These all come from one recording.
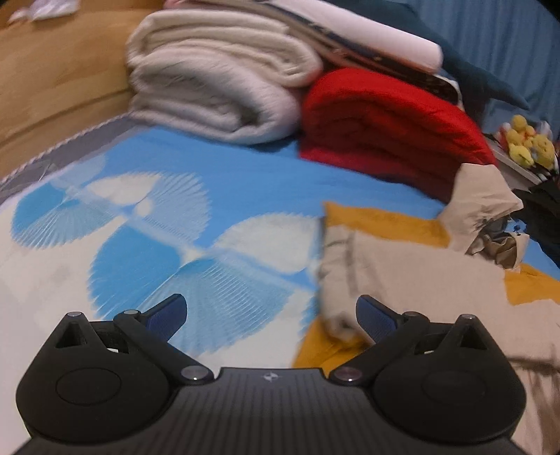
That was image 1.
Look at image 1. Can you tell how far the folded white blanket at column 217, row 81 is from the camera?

About 573 millimeters

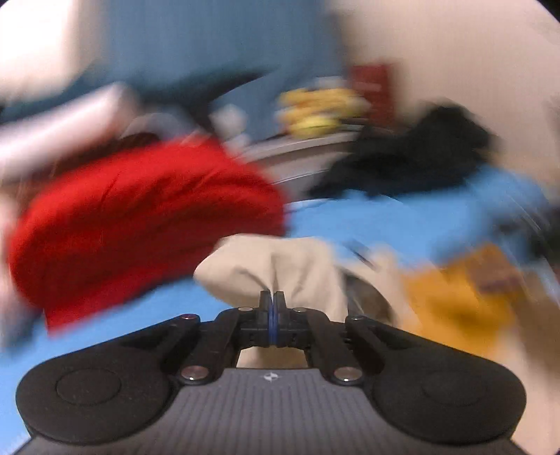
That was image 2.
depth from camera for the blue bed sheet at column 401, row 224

About 501 millimeters

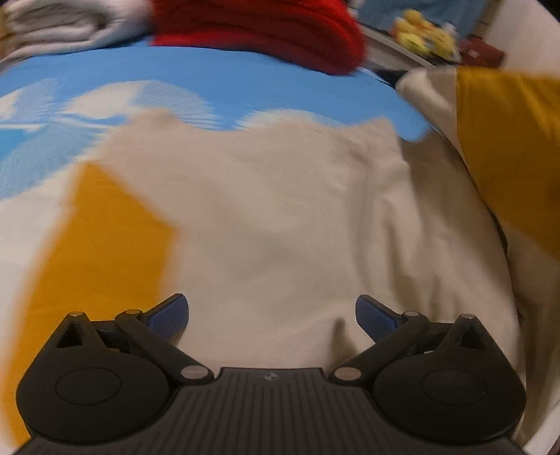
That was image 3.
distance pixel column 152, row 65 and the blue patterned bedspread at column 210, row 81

About 152 millimeters

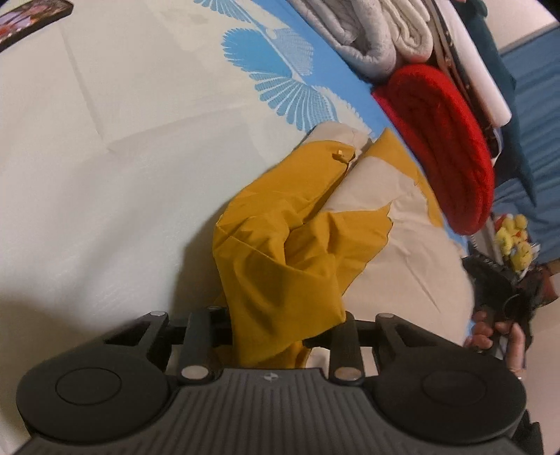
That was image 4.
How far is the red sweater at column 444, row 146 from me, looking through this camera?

About 641 millimeters

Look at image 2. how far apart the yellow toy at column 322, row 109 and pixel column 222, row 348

About 1305 millimeters

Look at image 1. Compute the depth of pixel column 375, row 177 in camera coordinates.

About 631 millimeters

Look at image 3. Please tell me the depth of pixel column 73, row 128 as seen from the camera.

About 265 millimeters

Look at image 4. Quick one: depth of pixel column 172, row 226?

About 171 millimeters

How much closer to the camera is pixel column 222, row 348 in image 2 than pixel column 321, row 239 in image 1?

345 millimeters

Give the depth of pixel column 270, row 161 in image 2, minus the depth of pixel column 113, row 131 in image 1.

375 millimeters

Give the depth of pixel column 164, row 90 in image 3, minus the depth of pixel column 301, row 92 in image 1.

-264 millimeters

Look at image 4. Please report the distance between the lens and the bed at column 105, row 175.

About 148 millimeters

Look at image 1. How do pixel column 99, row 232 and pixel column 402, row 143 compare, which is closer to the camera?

Pixel column 99, row 232

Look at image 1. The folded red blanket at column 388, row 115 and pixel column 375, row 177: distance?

About 170 millimeters

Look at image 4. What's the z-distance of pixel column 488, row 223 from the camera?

About 1079 millimeters

